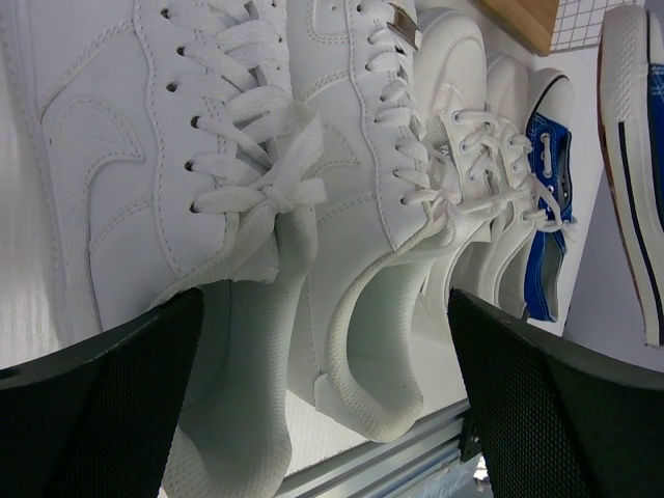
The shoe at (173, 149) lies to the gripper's left.
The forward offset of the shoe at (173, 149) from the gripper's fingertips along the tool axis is 2.0 cm.
